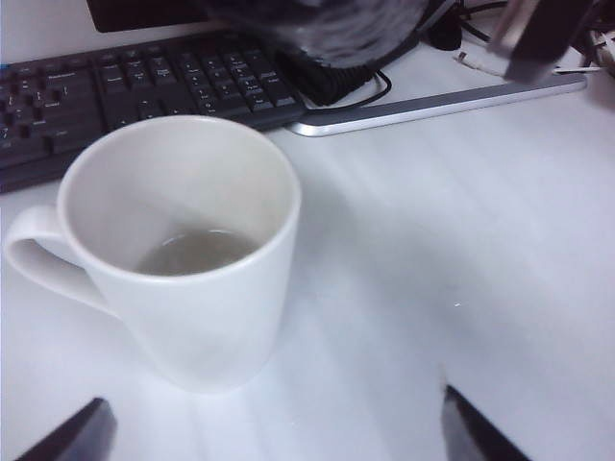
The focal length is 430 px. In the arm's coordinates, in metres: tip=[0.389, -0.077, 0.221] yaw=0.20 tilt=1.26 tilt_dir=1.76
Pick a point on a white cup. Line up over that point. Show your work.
White cup: at (183, 251)
Spot straight below the gripper: below the image
Error right in the image ≈ -0.056 m
Error up in the image ≈ 0.110 m
Image right, in the arm's axes = (cos(yaw), sin(yaw)) = (cos(0.20), sin(0.20)) = (0.980, 0.199)
Image up, in the arm's axes = (-sin(yaw), cos(yaw)) = (-0.199, 0.980)
Move = error right × image right + error up × image up = -0.056 × (0.980, 0.199) + 0.110 × (-0.199, 0.980) = (-0.077, 0.097) m
Goal = tip + move = (0.389, -0.077) + (-0.077, 0.097) = (0.312, 0.020) m
Length of the move = √((-0.077)² + 0.097²) = 0.124 m
Lined up to begin with (within 0.02 m)? 0.124 ≥ 0.02, so no
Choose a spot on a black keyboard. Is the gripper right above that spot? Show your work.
Black keyboard: at (125, 96)
Spot straight below the gripper: below the image
Error right in the image ≈ -0.134 m
Error up in the image ≈ 0.261 m
Image right, in the arm's axes = (cos(yaw), sin(yaw)) = (cos(0.20), sin(0.20)) = (0.980, 0.199)
Image up, in the arm's axes = (-sin(yaw), cos(yaw)) = (-0.199, 0.980)
Move = error right × image right + error up × image up = -0.134 × (0.980, 0.199) + 0.261 × (-0.199, 0.980) = (-0.183, 0.229) m
Goal = tip + move = (0.389, -0.077) + (-0.183, 0.229) = (0.206, 0.152) m
Length of the move = √((-0.183)² + 0.229²) = 0.293 m
Lined up (within 0.02 m)? 0.293 ≥ 0.02, so no
